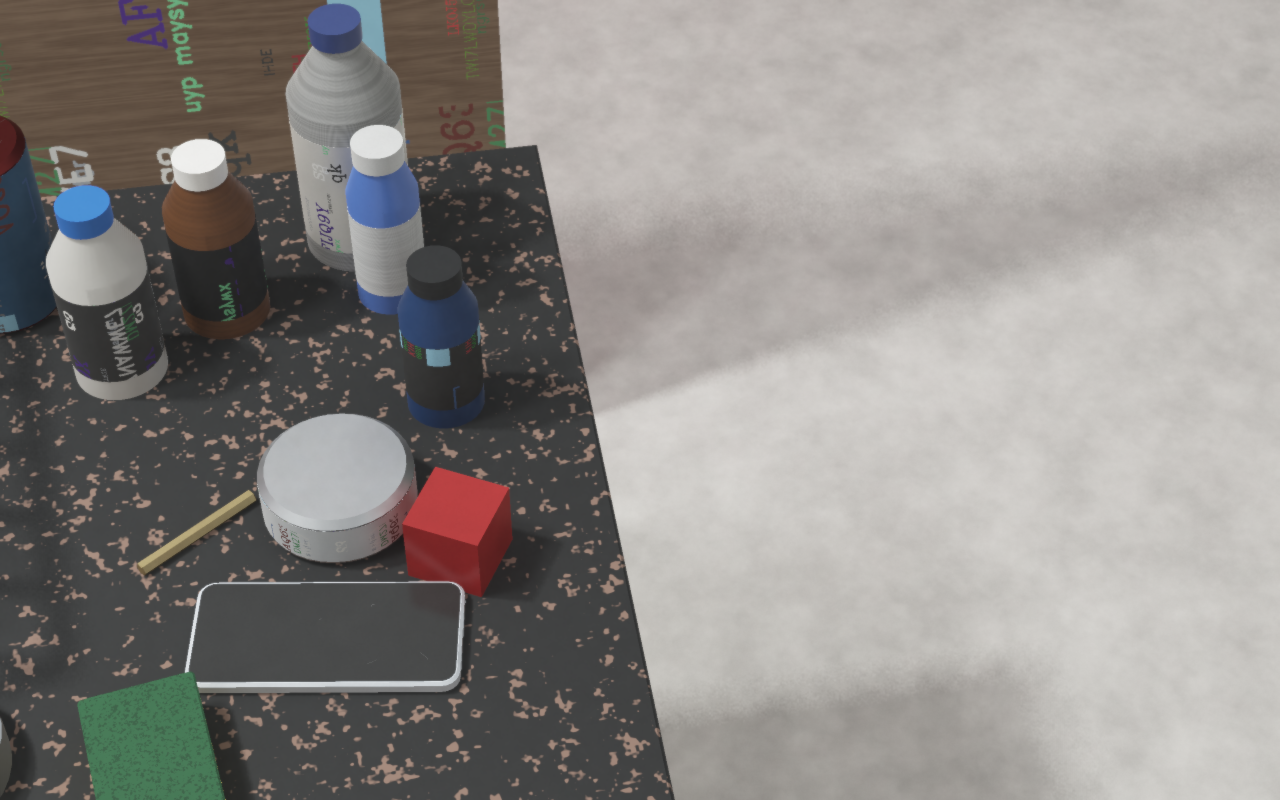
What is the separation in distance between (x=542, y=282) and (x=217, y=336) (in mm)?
198

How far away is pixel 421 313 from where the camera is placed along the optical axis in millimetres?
1173

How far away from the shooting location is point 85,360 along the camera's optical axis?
122.5 cm

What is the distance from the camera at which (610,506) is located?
1.19 metres

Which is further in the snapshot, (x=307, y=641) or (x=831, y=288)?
(x=831, y=288)

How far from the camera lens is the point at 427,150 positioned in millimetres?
1837

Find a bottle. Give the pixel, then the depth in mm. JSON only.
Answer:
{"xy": [214, 244], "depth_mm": 1226}

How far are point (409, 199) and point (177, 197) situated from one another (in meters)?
0.13

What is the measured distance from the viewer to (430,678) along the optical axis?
109.9 cm

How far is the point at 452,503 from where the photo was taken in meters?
1.14

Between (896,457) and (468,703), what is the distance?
3.493 feet

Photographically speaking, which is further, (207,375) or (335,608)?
(207,375)

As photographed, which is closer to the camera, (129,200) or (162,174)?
(129,200)

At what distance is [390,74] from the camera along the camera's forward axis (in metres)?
1.26

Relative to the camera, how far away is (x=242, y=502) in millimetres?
1183

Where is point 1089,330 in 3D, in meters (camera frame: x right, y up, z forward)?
(0.465, 0.072, 2.226)

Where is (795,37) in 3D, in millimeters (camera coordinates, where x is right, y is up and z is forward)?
(186, 433, 2568)

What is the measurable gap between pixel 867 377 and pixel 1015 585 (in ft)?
0.96
